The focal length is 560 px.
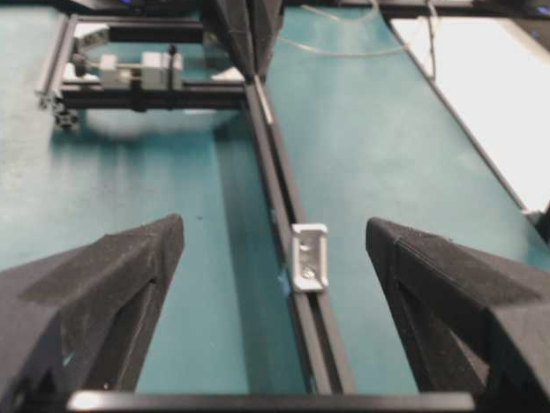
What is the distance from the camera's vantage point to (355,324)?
1.147ft

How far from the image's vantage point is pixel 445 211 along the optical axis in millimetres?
441

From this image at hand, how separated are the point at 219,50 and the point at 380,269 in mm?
485

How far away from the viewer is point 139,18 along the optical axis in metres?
0.562

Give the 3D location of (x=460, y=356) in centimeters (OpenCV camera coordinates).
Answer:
(4.2, 3.4, 12.8)

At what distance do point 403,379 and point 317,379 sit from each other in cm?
7.0

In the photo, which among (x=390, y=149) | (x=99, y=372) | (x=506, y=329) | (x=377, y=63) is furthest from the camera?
(x=377, y=63)

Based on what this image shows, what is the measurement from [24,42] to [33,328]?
558 millimetres

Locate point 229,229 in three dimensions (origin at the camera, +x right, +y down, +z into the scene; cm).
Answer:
(-3.3, 1.7, 40.1)

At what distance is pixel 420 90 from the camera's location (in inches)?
22.94

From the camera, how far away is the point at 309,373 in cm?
28.7

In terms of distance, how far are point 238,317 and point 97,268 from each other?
0.769 feet

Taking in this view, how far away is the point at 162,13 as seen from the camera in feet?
2.019

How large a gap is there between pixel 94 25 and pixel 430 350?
50.6 centimetres

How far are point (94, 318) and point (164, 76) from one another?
0.371 m

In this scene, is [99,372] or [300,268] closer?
[99,372]

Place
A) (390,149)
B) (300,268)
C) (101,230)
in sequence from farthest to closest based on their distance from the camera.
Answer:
(390,149)
(101,230)
(300,268)

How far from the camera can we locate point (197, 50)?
1.938 ft

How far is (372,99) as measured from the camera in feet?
1.837

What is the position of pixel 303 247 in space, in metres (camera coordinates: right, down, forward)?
(0.017, 0.024, 0.333)

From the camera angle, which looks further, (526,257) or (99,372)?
(526,257)

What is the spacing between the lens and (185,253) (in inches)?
14.92
